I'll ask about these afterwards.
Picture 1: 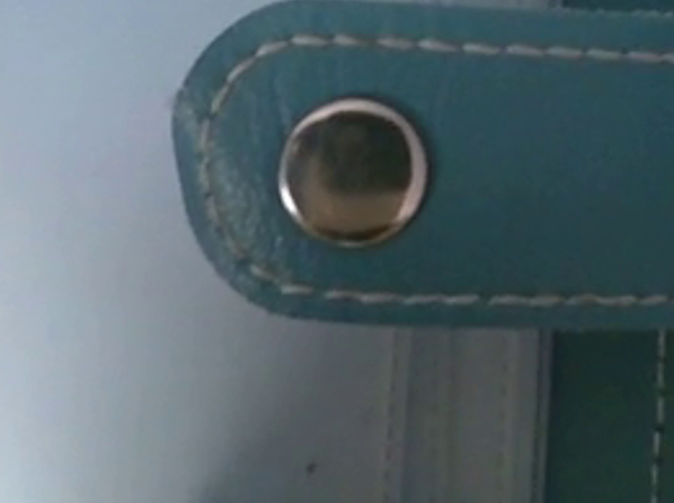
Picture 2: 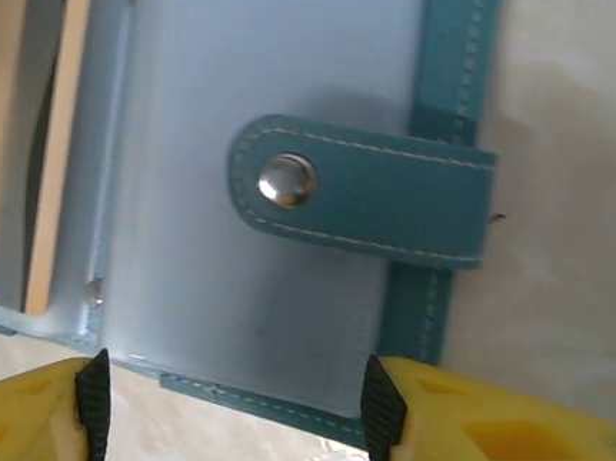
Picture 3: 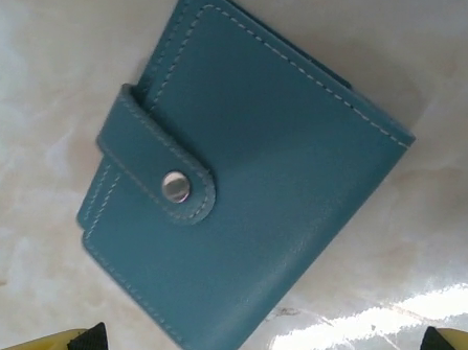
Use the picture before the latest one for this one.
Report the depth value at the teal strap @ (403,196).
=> Its depth is about 10.2 cm.
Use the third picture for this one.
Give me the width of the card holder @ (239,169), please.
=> It measures about 8.1 cm.
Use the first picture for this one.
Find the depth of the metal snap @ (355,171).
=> About 7.1 cm from the camera.
